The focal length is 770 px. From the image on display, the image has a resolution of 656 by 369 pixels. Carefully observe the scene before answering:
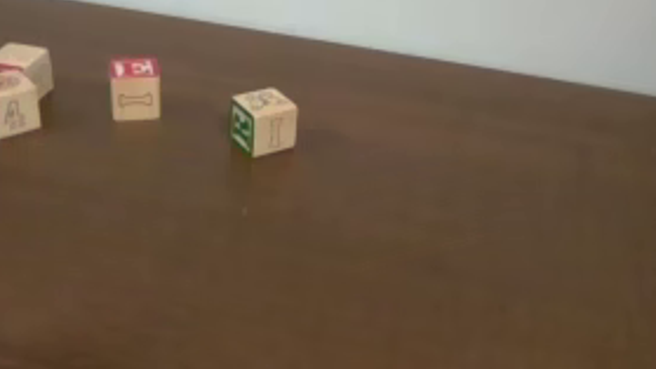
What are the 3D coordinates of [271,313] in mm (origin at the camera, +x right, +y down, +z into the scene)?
(-26, 59, 361)

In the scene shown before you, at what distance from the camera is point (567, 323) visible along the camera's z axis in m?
0.373

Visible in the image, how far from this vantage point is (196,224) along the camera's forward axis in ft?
1.356

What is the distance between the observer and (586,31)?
1.933 feet

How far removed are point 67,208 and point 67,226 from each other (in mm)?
17

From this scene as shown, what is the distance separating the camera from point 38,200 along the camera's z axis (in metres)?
0.419

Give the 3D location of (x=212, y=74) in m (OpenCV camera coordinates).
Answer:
(-0.085, -0.083, 0.567)

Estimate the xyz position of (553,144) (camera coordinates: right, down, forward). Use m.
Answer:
(0.155, -0.028, 0.521)

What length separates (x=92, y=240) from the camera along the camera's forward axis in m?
0.395

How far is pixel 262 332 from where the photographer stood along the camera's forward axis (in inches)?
13.86

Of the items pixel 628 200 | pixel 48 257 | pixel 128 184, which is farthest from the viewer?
pixel 628 200

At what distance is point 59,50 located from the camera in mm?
579

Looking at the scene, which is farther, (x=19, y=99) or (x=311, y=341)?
(x=19, y=99)

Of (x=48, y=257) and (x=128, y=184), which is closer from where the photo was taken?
(x=48, y=257)

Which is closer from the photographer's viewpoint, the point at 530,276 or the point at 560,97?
the point at 530,276

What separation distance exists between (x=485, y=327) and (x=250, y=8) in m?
0.377

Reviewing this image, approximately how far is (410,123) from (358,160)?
6.7cm

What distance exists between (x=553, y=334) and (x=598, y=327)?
0.082 ft

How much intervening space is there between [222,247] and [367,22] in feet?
0.963

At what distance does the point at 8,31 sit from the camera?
60.0cm

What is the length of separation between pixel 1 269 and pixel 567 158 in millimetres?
349

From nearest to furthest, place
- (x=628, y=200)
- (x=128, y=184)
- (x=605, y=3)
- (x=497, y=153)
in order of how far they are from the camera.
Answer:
(x=128, y=184) → (x=628, y=200) → (x=497, y=153) → (x=605, y=3)

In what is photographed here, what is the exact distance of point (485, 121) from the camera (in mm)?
542
